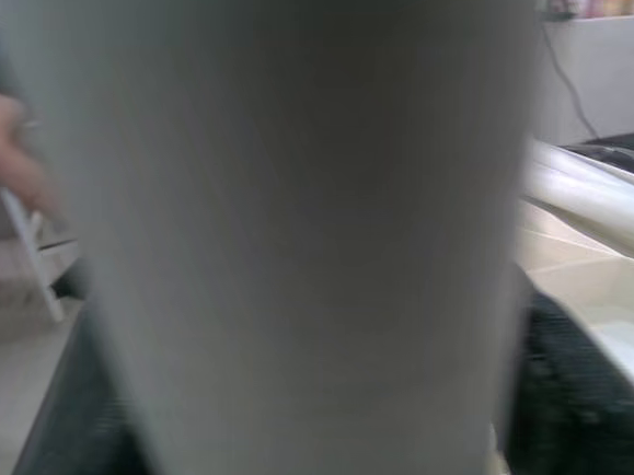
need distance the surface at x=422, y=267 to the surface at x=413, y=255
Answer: 0.2 centimetres
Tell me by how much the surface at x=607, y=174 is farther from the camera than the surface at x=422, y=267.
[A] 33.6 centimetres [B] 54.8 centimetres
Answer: A
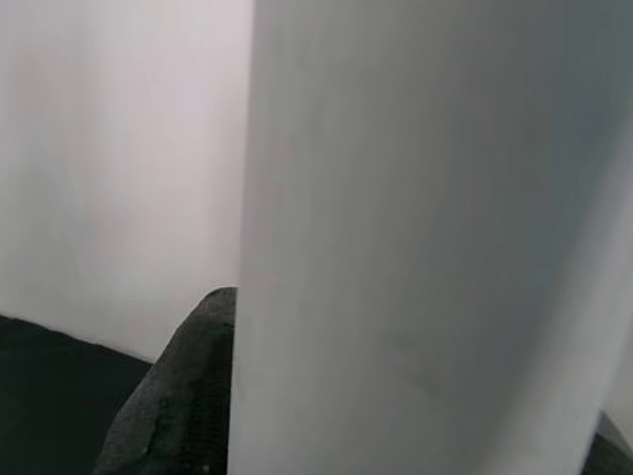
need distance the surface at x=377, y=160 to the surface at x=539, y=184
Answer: 1.8 centimetres
